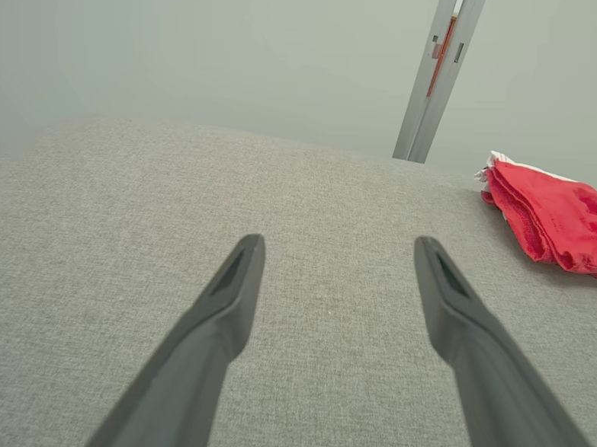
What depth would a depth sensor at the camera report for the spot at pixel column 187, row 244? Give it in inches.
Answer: 10.9 inches
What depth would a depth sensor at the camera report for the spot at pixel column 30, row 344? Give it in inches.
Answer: 7.9 inches
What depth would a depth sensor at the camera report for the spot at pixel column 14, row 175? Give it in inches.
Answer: 13.1 inches
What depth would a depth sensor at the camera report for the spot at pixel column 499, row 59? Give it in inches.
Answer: 26.7 inches
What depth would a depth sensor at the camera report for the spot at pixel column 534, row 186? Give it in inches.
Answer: 13.1 inches
